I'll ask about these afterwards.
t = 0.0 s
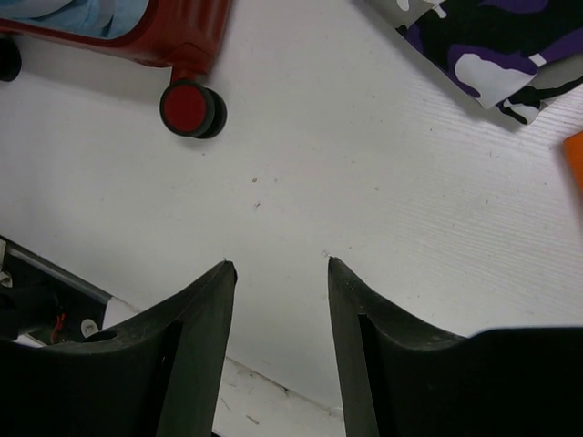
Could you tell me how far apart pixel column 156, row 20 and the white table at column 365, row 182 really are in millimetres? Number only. 222
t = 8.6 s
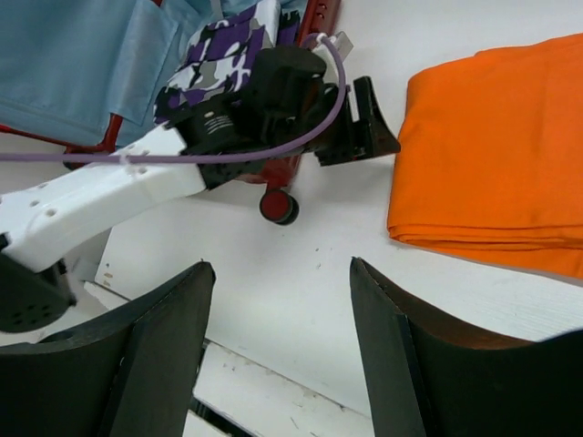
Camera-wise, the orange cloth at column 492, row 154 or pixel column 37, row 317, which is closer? pixel column 37, row 317
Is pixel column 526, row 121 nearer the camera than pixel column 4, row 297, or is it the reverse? pixel column 4, row 297
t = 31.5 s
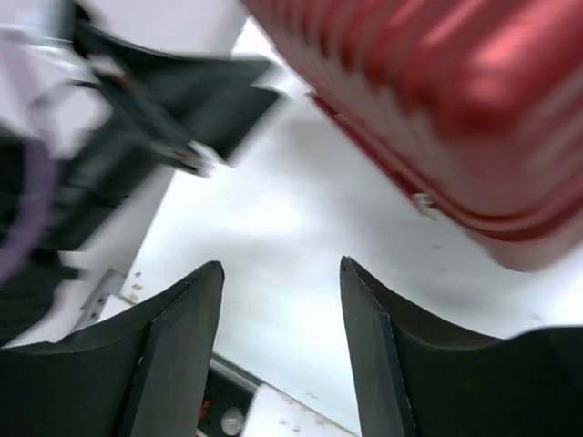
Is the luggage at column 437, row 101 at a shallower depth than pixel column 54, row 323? yes
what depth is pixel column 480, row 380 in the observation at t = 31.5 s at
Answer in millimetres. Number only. 45
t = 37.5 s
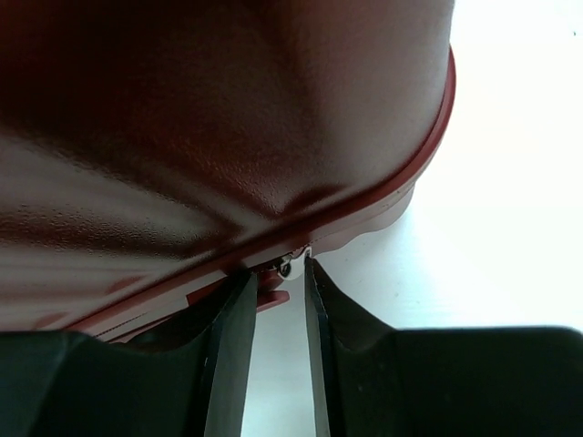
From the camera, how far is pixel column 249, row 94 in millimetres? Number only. 63
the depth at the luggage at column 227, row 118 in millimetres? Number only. 67
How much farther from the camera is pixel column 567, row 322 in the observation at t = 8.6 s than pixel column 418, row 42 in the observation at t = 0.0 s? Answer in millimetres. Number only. 123
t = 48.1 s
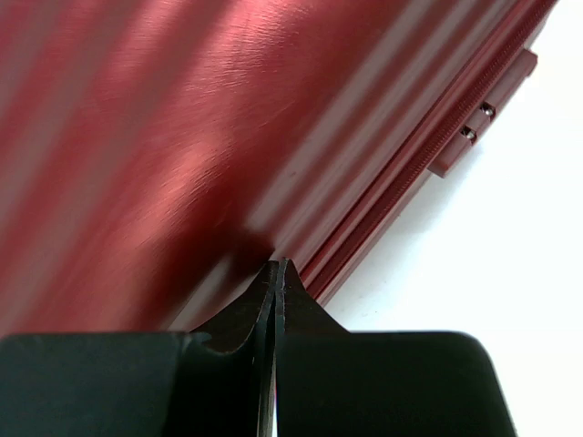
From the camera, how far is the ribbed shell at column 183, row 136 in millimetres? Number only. 102
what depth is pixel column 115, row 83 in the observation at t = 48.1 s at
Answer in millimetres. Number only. 100
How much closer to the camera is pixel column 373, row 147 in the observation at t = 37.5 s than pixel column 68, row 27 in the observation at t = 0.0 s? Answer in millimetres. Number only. 338
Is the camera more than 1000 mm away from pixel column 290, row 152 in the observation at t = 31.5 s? no
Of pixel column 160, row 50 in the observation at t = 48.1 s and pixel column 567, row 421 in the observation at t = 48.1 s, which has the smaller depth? pixel column 160, row 50 in the observation at t = 48.1 s
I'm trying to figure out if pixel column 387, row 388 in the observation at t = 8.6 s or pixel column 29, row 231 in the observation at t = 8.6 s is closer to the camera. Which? pixel column 387, row 388 in the observation at t = 8.6 s
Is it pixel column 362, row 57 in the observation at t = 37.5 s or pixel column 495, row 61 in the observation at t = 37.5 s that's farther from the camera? pixel column 495, row 61 in the observation at t = 37.5 s
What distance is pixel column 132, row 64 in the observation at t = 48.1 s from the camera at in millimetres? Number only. 98
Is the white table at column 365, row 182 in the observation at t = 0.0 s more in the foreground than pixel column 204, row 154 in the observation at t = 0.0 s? yes
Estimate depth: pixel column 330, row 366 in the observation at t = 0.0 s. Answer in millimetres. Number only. 376
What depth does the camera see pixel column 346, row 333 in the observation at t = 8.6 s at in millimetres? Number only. 533
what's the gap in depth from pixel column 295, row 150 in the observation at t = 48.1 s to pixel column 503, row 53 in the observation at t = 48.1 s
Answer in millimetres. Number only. 61
